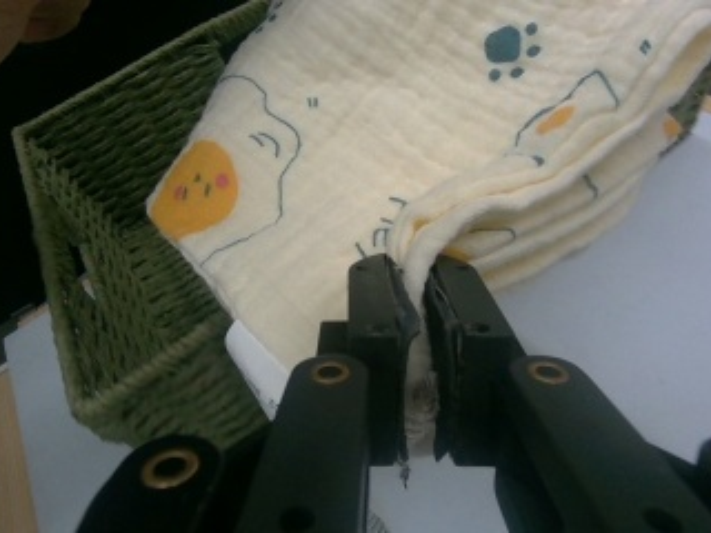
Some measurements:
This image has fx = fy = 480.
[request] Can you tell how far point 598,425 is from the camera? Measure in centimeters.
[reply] 5.9 centimeters.
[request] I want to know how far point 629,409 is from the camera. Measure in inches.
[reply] 9.1 inches.
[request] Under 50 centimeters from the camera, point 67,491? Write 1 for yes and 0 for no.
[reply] 1
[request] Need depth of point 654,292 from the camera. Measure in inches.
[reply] 10.4 inches.
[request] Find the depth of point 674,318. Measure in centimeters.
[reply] 25.3 centimeters.
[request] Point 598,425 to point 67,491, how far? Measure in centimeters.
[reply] 31.6 centimeters.
